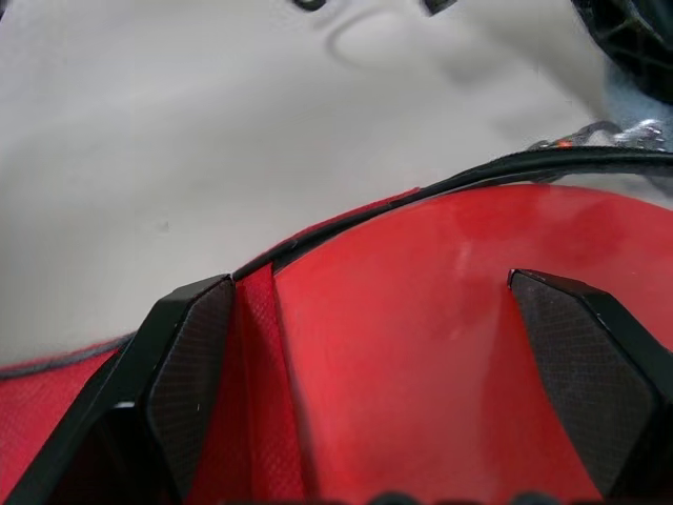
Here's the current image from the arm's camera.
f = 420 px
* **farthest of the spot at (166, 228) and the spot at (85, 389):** The spot at (166, 228)
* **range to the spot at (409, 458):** 3.2 in
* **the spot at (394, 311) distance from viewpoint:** 3.9 in
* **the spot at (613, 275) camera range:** 4.0 in
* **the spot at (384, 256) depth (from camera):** 4.2 in
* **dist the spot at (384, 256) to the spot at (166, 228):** 3.5 in
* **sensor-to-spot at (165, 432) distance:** 2.4 in
